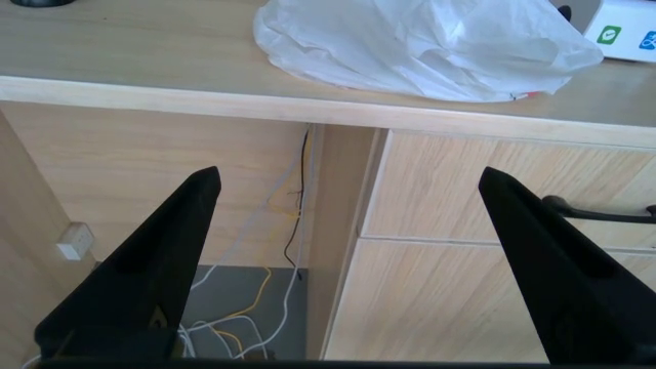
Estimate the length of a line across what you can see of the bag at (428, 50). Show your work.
True span: about 24.4 cm
Edge pixels: (263, 50), (600, 50)
Apparent span = 600 - 263 = 337 px
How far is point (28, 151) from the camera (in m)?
0.82
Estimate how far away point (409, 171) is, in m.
0.29
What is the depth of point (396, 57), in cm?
22.8
